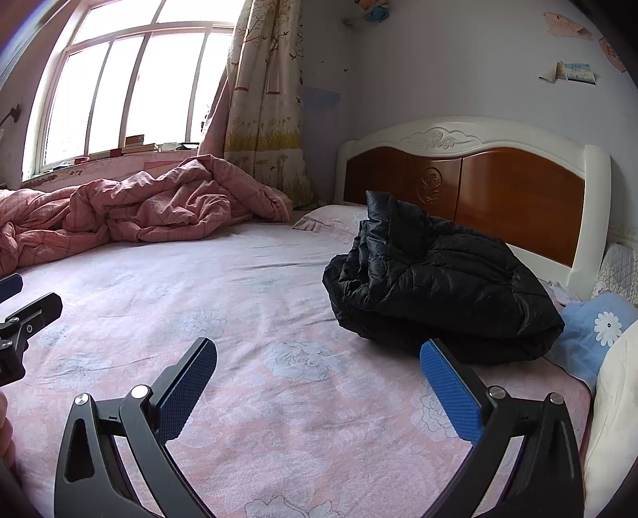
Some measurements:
Can you tell if point <398, 98> is more than 600 millimeters away from the camera? Answer yes or no.
yes

Estimate how far from the lens the pink floral bedsheet near <255, 302> is. (Unit: mm) Roughly is fine.
344

How far off is the black quilted puffer jacket near <438, 290> from whoever took this picture? (Unit: mm) Roughly is fine.
199

I want to know how far point <242, 159> is from the camera. (Unit: mm) Roughly is fine.
1140

I'd like the distance from the camera to point <390, 413>. (Unit: mm) Roughly is fine.
163

Is it more than 440 millimeters from the camera to point <165, 348>? Answer yes or no.
no

Tell me the distance from the viewpoint to point <359, 263>. (Unit: mm) Roughly is fine.
270

Depth reading at point <284, 433>? (Unit: mm) Roughly is fine.
142

